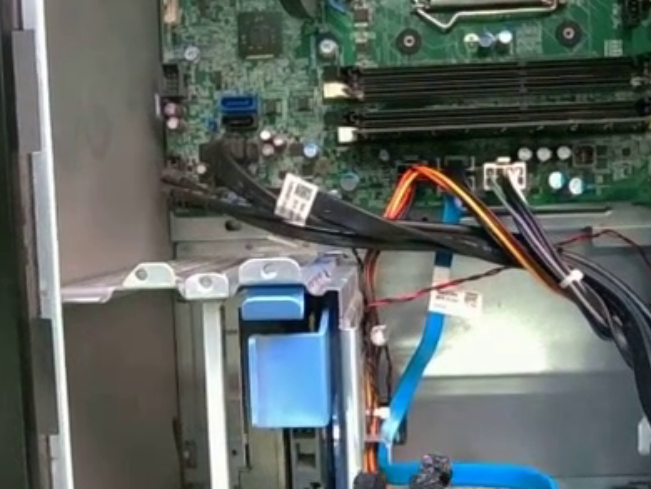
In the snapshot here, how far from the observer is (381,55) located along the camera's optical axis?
1.028 ft

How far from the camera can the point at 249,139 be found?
32.1cm

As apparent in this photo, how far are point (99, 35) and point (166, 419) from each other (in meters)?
0.177

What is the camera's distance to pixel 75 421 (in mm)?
233

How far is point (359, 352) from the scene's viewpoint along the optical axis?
207mm

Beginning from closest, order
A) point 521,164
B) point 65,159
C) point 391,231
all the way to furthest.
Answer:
point 65,159 → point 391,231 → point 521,164

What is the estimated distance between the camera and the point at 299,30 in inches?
12.48

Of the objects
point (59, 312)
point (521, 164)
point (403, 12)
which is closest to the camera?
point (59, 312)

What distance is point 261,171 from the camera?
0.321 metres

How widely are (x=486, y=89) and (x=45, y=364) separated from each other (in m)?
0.219

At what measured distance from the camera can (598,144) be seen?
0.997 ft

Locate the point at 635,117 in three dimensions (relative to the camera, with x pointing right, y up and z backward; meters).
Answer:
(0.139, 0.057, -0.289)

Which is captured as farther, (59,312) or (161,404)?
(161,404)

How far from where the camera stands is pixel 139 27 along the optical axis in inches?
11.90

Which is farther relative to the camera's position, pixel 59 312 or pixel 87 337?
pixel 87 337

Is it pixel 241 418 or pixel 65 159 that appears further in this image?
pixel 65 159

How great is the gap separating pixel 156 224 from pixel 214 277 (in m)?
0.141

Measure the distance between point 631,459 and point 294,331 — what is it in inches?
9.15

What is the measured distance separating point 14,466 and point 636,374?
199 mm

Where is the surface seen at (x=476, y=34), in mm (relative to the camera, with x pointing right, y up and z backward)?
(71, 99, -308)

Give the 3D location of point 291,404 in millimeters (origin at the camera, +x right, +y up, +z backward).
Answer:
(-9, -45, -185)

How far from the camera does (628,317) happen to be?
0.246 meters

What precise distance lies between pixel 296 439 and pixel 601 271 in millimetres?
147
